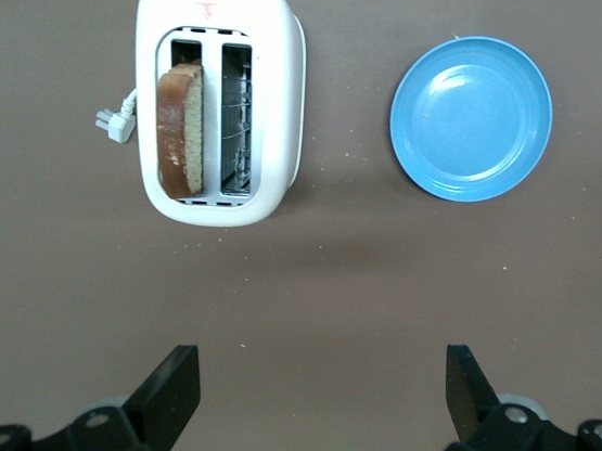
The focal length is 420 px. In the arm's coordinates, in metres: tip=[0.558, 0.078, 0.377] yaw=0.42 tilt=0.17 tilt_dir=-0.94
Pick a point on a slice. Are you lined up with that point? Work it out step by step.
Slice: pixel (179, 90)
Where the gripper would land: (331, 168)
Error right in the image ≈ -0.105 m
Error up in the image ≈ 0.101 m
Image right, in the arm's axes = (cos(yaw), sin(yaw)) = (cos(0.42), sin(0.42)) = (0.913, 0.408)
Image up, in the arm's axes = (-sin(yaw), cos(yaw)) = (-0.408, 0.913)
Move = error right * image right + error up * image up = -0.105 * (0.913, 0.408) + 0.101 * (-0.408, 0.913) = (-0.137, 0.049) m
Goal = tip + move = (0.558, 0.078) + (-0.137, 0.049) = (0.421, 0.127) m
Distance to move = sqrt((-0.137)^2 + 0.049^2) = 0.145 m
Lined up (within 0.02 m)? 0.145 >= 0.02, so no
